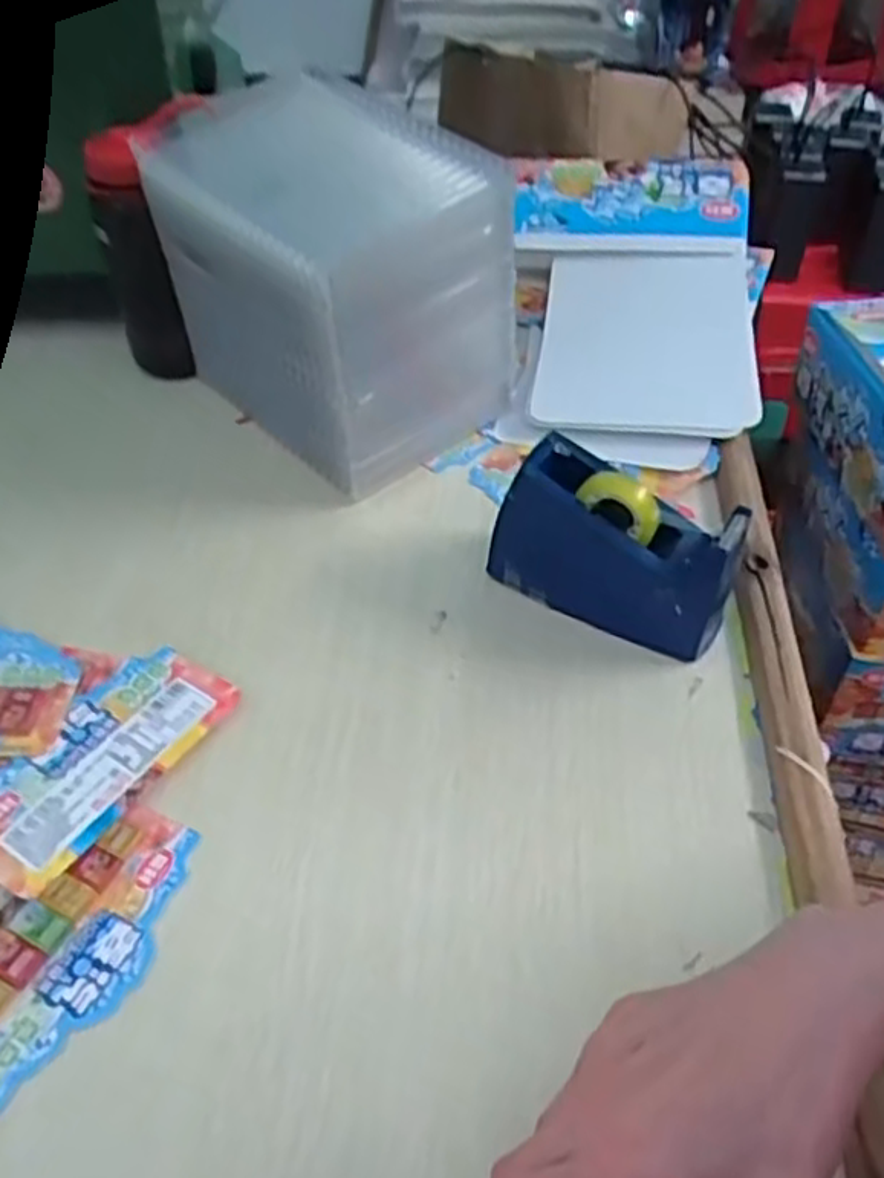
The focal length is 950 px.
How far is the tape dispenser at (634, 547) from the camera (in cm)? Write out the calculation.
Edges: (503, 502), (732, 591)
True span ≈ 14.1 cm
Apparent span = sqrt((732 - 503)^2 + (591 - 502)^2) = 246 px
Distance from the camera = focal length * true span / apparent span = 950 * 14.1 / 246 = 54.5 cm
